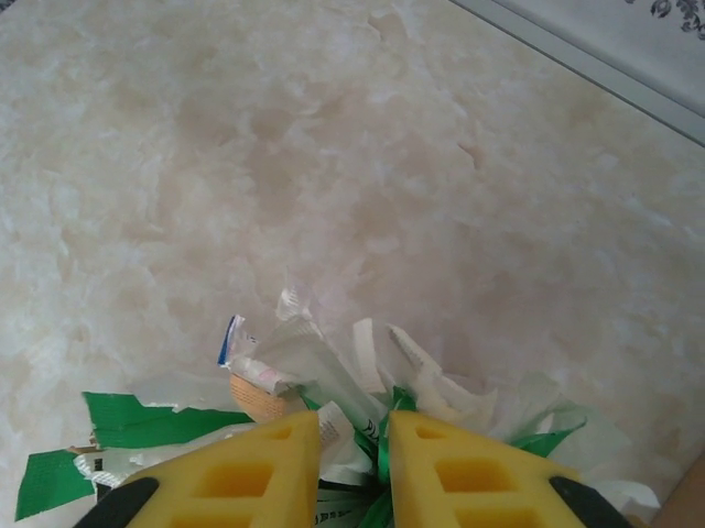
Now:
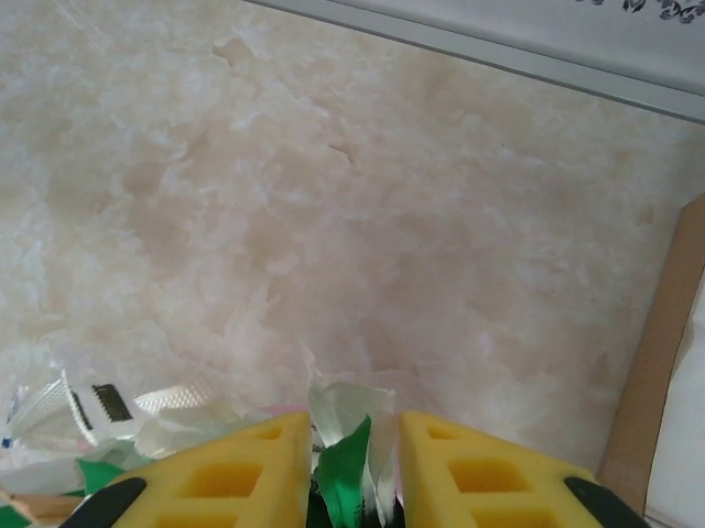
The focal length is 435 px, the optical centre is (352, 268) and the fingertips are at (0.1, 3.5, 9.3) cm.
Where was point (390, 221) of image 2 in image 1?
[499, 235]
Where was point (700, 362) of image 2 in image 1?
out of view
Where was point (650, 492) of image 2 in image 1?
out of view
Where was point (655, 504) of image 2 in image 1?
out of view
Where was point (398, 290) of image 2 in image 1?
[488, 304]
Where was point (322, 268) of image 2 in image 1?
[420, 260]
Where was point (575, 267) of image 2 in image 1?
[673, 336]
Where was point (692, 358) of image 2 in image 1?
out of view
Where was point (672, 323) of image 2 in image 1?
out of view
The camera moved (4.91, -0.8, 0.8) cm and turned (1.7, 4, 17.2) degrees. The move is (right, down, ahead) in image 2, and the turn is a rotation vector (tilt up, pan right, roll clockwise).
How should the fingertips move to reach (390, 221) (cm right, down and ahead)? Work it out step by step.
Match in image 1: (499, 235)
Lens distortion: small
Corrected for the turn = (499, 235) rotated by (-1.7, -4, -17.2) degrees = (452, 212)
Disparity in x = 452 − 390 = 62 px
Pixels from centre = 452 − 352 = 100 px
Depth = (focal length × move right − pixels from centre × move ahead) / disparity = (435 × 4.91 − 100 × 0.8) / 62 = (2135.85 − 80) / 62 = 2055.85 / 62 = 33.2 cm
Right of the camera = (x − centre x) × depth / focal length = (390 − 352) × 33.2 / 435 = 2.9 cm
Down from the camera = (y − centre y) × depth / focal length = (221 − 268) × 33.2 / 435 = -3.6 cm
From the fingertips = (right, down, depth) − fingertips = (2.9, -3.6, 33.2) − (0.1, 3.5, 9.3) = (2.8, -7.1, 23.9) cm
Between the fingers? no
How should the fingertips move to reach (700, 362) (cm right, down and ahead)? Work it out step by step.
Match in image 1: out of view, so can't triangulate
Depth by eye ≈ 23.6 cm
Right of the camera ≈ 19.1 cm
Down from the camera ≈ 5.2 cm
From the fingertips = (right, down, depth) − fingertips = (19.1, 5.2, 23.6) − (0.1, 3.5, 9.3) = (19.0, 1.7, 14.3) cm
Between the fingers? no
